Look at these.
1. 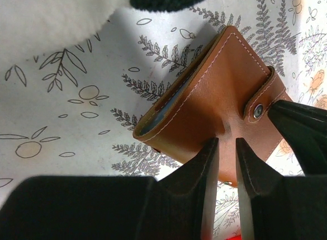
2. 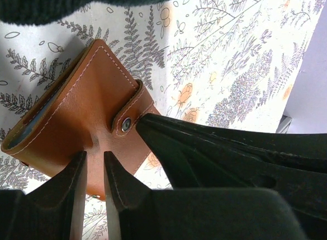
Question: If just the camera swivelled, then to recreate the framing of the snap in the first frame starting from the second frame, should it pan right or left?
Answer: left

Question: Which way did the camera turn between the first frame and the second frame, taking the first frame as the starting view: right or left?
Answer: right

